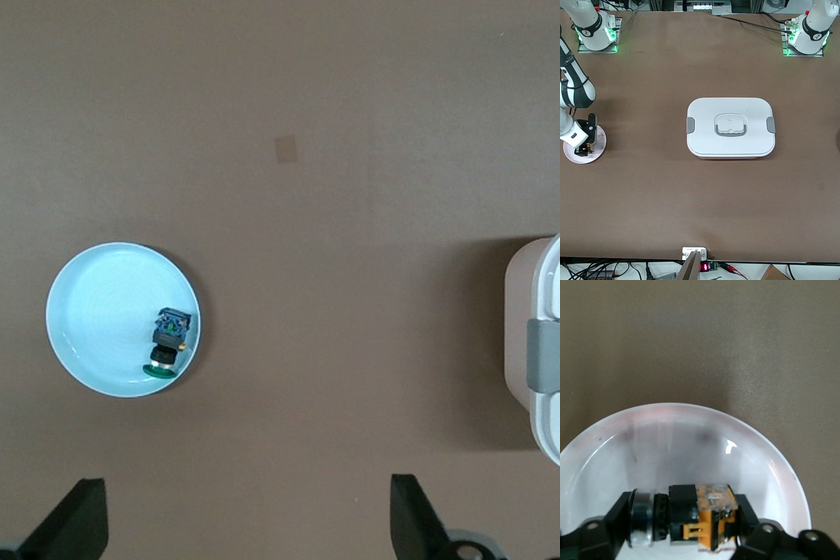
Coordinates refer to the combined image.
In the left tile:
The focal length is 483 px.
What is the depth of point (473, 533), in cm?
59.9
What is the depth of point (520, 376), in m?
0.462
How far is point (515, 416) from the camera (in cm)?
57.7
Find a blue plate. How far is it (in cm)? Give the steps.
Location: (105, 317)
Endpoints: (66, 263), (180, 376)
Apparent span = √((180 − 66)² + (376 − 263)²) = 161 px
Physical span ≈ 18.9 cm
Depth = focal length × physical span ÷ apparent span = 483 × 18.9 ÷ 161 = 56.7 cm
